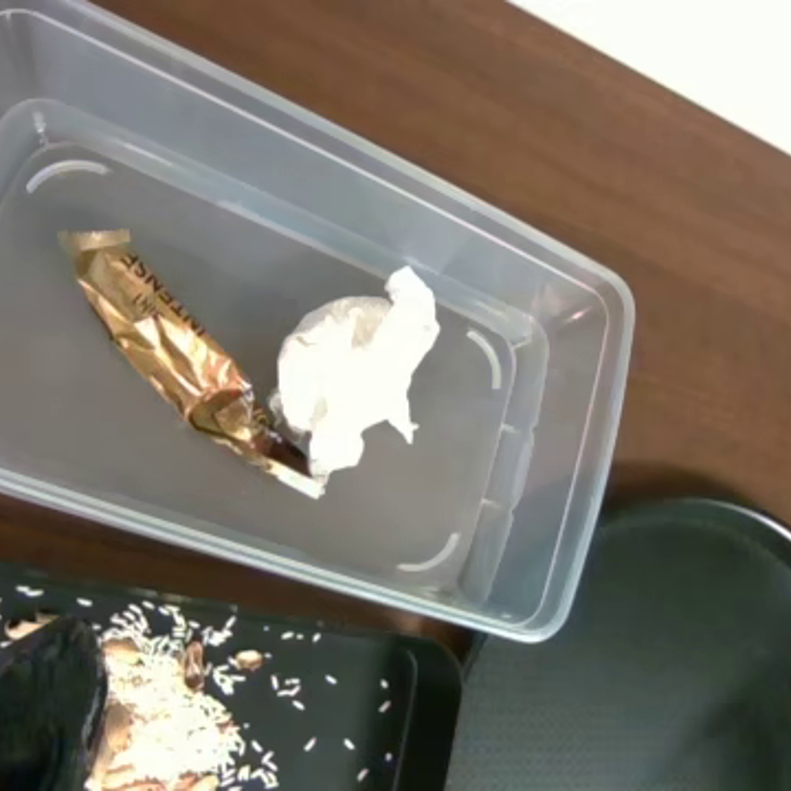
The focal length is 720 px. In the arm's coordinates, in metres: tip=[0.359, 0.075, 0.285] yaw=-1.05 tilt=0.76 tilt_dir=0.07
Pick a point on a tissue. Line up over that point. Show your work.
Tissue: at (361, 339)
Going straight down, the gripper lands at: (230, 575)
Error right in the picture ≈ 0.052 m
Error up in the picture ≈ 0.118 m
Picture right, in the arm's axes = (cos(yaw), sin(yaw)) = (cos(-1.05), sin(-1.05)) = (0.498, -0.867)
Picture up, in the arm's axes = (-sin(yaw), cos(yaw)) = (0.867, 0.498)
Move = error right × picture right + error up × picture up = 0.052 × (0.498, -0.867) + 0.118 × (0.867, 0.498) = (0.128, 0.014) m
New position = tip + move = (0.359, 0.075) + (0.128, 0.014) = (0.487, 0.089) m
Distance to move = √(0.128² + 0.014²) = 0.129 m
Lined up already (within 0.02 m)? 0.129 ≥ 0.02, so no
